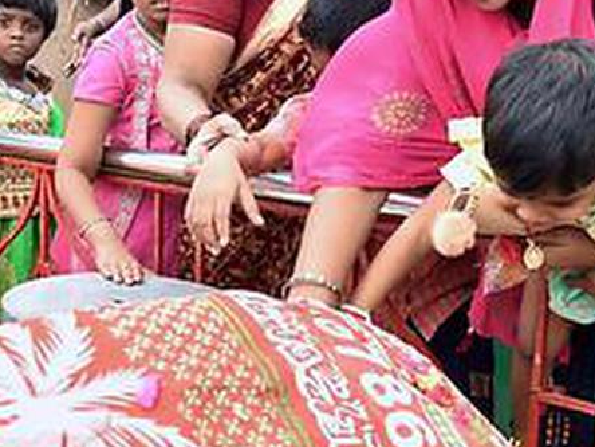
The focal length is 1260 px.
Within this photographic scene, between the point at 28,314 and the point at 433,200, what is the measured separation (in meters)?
0.72

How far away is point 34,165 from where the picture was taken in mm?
2714

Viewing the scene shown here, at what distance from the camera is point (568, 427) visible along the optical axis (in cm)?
221

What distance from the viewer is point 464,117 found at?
1.95 meters

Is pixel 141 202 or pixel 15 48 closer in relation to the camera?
pixel 141 202

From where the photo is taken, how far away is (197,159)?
228 cm

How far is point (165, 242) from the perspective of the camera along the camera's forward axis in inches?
108

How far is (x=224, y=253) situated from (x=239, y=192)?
0.48m

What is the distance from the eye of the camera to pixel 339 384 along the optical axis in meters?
1.60

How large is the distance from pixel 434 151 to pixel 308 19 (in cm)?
45

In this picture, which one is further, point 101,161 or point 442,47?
point 101,161

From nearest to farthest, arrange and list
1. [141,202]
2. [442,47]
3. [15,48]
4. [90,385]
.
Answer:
[90,385], [442,47], [141,202], [15,48]

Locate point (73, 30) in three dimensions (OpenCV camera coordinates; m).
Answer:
(-0.87, -0.74, 4.79)

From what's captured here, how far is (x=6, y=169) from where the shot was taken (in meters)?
3.02

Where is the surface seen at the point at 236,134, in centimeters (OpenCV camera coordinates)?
(-11, -16, 228)

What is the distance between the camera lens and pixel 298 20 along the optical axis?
2412mm

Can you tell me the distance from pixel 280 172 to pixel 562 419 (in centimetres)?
66

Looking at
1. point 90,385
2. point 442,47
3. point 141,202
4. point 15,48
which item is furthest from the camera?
point 15,48

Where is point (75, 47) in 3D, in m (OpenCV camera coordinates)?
(-0.82, -0.65, 4.60)

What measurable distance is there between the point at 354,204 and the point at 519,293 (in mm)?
334

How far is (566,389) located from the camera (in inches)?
87.4

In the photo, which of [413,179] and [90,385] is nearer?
[90,385]

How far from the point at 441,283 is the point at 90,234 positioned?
697 mm
